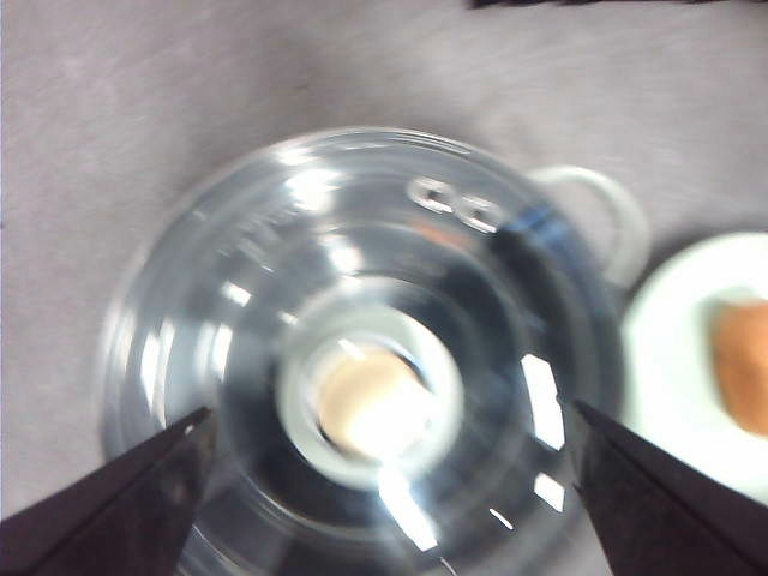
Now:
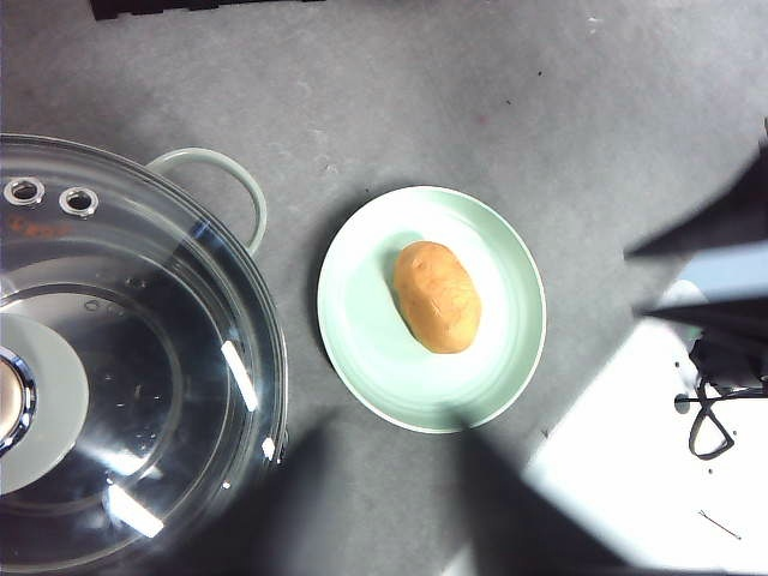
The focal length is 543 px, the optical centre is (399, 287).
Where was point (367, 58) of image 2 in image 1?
[742, 74]
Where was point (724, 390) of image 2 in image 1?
out of view
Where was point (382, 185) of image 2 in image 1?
[726, 222]
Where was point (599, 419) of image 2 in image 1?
out of view
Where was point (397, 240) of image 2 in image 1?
[734, 294]
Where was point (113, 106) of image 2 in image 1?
[467, 98]
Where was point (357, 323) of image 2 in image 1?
[660, 373]
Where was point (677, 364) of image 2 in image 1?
out of view
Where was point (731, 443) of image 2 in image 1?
out of view
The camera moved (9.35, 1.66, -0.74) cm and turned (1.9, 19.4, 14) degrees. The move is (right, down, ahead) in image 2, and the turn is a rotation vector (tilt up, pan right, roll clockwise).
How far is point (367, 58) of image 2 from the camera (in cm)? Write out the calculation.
Same point in image 1: (742, 74)
Lens distortion: small
Corrected for the turn = (742, 74) rotated by (-1.9, -19.4, -14) degrees = (473, 73)
Parallax in x = 473 - 367 = 106 px
Pixels from centre = 473 - 399 = 74 px
Depth = (focal length · move right - pixels from centre · move ahead) / parallax = (543 · 9.35 - 74 · (-0.74)) / 106 = (5077.05 - (-54.76)) / 106 = 5131.81 / 106 = 48.4 cm
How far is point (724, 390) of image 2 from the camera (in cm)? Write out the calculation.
Same point in image 1: out of view, so can't triangulate
Estimated depth ≈ 54.8 cm
